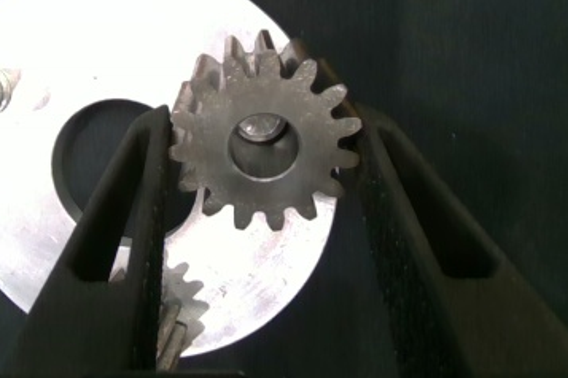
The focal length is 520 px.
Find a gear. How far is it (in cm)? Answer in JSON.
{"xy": [258, 153], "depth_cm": 11.6}
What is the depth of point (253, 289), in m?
0.170
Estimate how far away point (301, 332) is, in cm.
17.8
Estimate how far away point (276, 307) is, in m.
0.170
